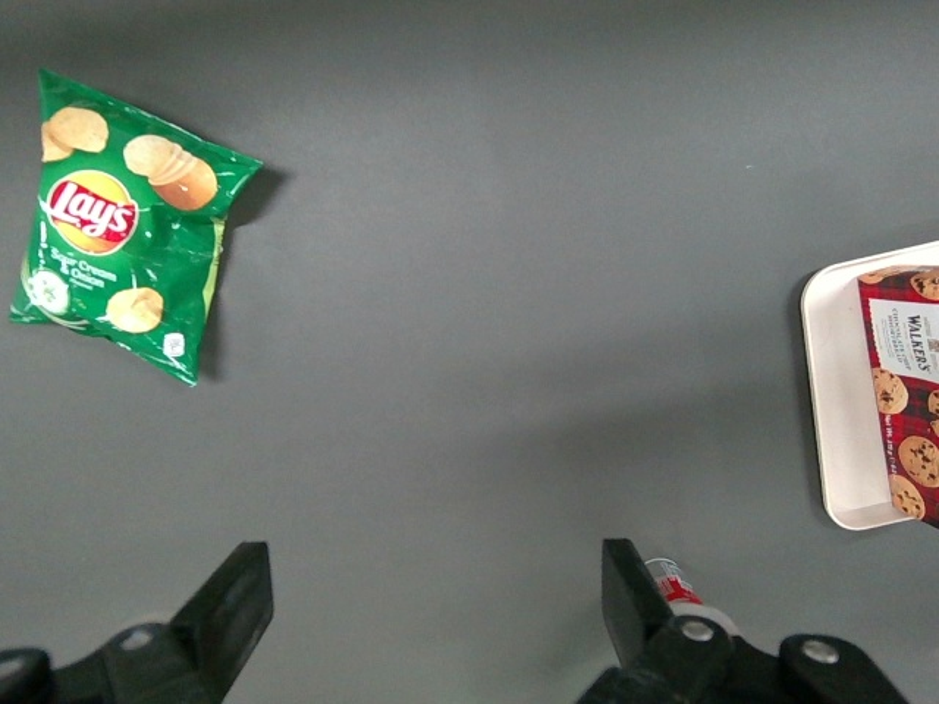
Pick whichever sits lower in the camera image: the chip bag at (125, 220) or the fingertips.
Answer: the fingertips
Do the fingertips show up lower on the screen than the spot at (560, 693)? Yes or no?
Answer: no
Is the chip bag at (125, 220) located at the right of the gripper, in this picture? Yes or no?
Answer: no
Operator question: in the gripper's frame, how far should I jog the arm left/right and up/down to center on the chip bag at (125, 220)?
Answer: 9.7 inches left, 4.4 inches up
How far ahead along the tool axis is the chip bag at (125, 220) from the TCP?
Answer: 11.2 inches
